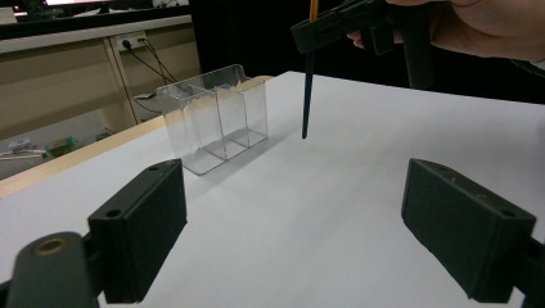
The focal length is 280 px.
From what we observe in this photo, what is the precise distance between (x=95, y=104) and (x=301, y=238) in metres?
1.629

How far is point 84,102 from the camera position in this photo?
4.790ft

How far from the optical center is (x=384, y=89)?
0.576m

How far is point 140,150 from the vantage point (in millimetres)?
408

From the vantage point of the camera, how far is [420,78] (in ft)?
0.932

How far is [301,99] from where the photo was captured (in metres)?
0.547

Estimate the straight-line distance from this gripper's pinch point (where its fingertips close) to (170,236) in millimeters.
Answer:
53

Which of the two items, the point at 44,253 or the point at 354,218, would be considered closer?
the point at 44,253

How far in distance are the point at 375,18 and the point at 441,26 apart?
0.272 feet

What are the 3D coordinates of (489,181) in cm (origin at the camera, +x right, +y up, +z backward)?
(24.0, -3.0, -30.6)

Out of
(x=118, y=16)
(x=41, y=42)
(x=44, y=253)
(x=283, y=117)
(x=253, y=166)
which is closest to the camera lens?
(x=44, y=253)

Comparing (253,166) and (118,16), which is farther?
(118,16)

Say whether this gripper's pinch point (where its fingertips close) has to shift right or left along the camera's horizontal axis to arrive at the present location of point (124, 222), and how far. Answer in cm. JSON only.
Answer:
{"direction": "left", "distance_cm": 4.3}

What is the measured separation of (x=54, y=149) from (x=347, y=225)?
2001 mm

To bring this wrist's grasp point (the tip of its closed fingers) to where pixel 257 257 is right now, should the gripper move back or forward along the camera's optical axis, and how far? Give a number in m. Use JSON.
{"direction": "forward", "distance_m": 0.124}

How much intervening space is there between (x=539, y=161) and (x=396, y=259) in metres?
0.256

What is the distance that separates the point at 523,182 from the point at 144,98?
1753 millimetres

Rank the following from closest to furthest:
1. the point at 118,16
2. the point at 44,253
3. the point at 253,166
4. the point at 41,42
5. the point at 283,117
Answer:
the point at 44,253
the point at 253,166
the point at 283,117
the point at 41,42
the point at 118,16

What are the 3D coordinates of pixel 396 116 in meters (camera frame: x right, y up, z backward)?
(0.207, 0.063, -0.464)

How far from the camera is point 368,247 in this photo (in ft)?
0.788

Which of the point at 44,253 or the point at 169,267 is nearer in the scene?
the point at 44,253

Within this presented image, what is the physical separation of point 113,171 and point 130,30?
4.707 feet

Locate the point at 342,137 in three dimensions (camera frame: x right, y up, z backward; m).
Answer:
(0.102, 0.024, -0.407)

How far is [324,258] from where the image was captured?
23.2 cm

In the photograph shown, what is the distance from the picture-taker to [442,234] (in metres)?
0.082

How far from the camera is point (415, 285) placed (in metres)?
0.208

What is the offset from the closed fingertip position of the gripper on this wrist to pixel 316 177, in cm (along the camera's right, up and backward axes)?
(4.2, -2.0, -21.5)
